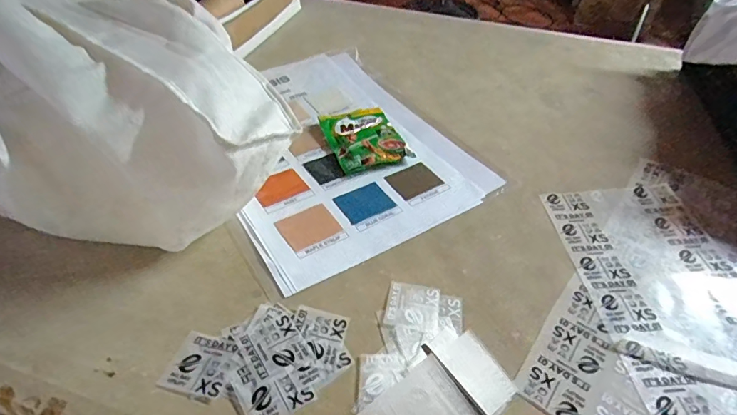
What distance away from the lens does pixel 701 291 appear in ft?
1.157

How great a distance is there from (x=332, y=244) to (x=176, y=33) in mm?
213

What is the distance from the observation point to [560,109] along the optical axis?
55.7 centimetres

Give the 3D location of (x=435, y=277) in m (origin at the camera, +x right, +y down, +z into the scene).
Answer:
(0.057, 0.058, 0.361)

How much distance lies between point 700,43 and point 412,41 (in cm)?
38.8

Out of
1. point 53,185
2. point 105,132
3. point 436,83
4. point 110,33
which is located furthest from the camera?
point 436,83

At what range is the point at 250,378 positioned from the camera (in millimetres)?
286

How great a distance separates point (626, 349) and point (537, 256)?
9.8cm

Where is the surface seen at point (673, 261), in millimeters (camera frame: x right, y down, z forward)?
(267, 47, 375)

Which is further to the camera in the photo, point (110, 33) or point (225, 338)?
point (110, 33)

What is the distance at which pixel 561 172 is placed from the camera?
0.463 meters

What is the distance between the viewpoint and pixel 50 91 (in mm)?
293

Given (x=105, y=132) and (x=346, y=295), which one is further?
(x=346, y=295)

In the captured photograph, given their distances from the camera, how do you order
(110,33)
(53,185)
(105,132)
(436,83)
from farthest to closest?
(436,83)
(110,33)
(53,185)
(105,132)

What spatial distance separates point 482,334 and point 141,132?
0.924 feet

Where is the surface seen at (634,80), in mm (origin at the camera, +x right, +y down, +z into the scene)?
(377, -179, 608)

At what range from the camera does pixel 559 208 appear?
42.3 cm

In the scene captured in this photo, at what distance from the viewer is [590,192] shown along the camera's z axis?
43.7 cm

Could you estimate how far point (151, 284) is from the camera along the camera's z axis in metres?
0.346

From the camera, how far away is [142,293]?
1.111 feet

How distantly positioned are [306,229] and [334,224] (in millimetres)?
26

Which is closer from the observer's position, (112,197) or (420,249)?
(112,197)

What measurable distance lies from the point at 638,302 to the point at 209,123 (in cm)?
35.2
